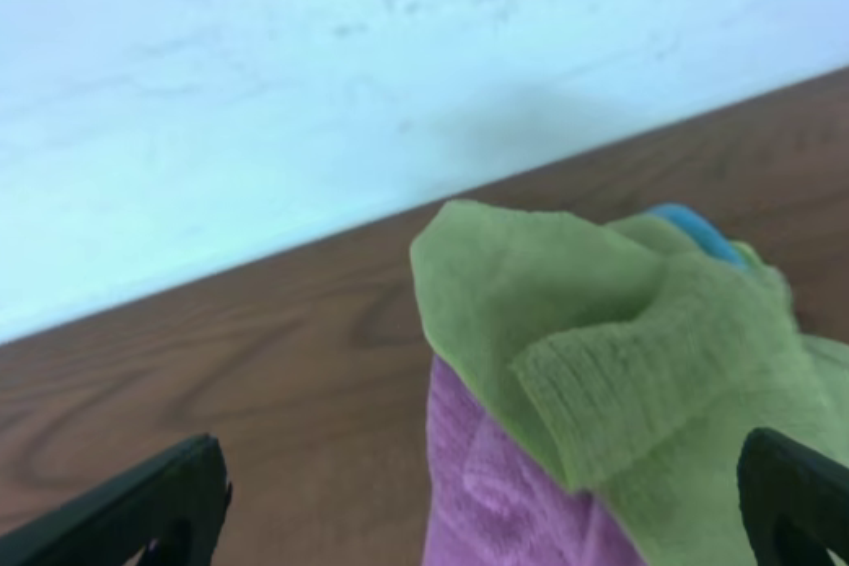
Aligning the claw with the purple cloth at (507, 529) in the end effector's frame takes 1.5 centimeters right and 13.3 centimeters down.
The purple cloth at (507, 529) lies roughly 16.8 centimeters from the fingertips.
